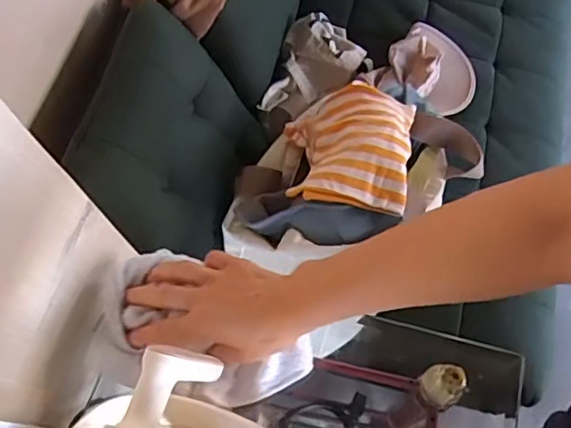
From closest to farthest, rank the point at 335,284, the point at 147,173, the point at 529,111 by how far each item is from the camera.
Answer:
the point at 335,284 < the point at 147,173 < the point at 529,111

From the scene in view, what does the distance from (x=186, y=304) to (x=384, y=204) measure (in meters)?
0.35

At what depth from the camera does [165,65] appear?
798mm

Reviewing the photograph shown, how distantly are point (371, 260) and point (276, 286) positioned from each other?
0.341ft

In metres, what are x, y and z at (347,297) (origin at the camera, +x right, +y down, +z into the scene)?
(0.050, 0.066, 0.435)

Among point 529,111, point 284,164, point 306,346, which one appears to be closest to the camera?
point 306,346

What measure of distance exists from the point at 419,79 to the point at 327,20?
235mm

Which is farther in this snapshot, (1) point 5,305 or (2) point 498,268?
(1) point 5,305

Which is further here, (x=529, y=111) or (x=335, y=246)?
(x=529, y=111)

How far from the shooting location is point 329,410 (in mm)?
897

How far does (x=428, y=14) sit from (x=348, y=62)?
270 millimetres

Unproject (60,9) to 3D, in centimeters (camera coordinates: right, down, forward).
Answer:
(-31.0, -28.7, 80.0)

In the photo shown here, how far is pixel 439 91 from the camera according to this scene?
108.4 cm

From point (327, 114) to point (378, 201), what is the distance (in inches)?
7.62

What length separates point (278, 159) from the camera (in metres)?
0.92

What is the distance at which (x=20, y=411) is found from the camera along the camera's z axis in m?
0.48

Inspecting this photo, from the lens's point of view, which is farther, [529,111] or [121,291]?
[529,111]

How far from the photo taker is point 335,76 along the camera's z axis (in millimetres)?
1097

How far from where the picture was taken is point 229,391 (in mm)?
520

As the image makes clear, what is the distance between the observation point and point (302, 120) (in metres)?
0.90

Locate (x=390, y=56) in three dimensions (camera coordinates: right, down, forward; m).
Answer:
(0.214, -0.319, 1.086)

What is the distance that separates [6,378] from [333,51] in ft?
2.74

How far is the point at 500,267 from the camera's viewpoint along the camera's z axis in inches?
15.05
